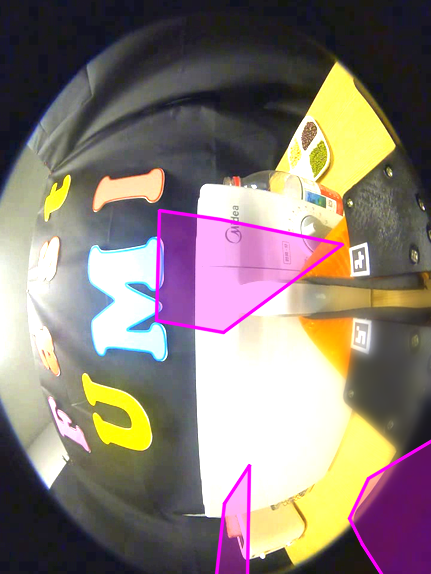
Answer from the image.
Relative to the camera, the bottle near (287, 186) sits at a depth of 0.191 m.
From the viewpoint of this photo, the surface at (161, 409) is 0.485 m away.
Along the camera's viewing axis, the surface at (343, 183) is 0.209 m out.
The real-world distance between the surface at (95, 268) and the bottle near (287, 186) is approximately 0.592 m.
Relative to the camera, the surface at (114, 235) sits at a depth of 0.495 m.
